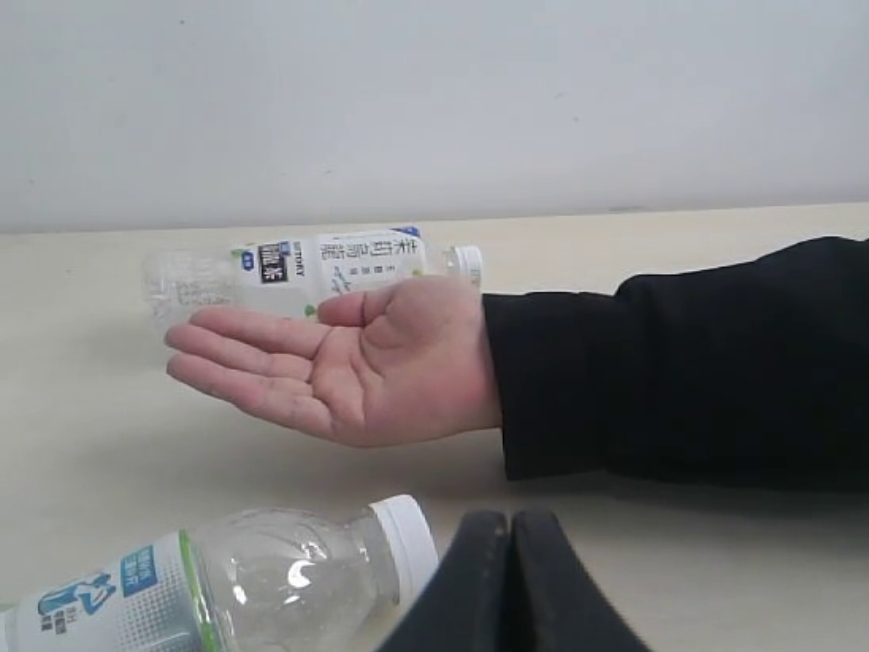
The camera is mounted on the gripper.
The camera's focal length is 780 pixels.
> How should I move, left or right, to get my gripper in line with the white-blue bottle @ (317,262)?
left
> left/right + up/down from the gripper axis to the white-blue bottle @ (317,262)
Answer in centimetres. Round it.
11 left; 5 down
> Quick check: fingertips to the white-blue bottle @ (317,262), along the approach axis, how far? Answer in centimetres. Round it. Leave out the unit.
38
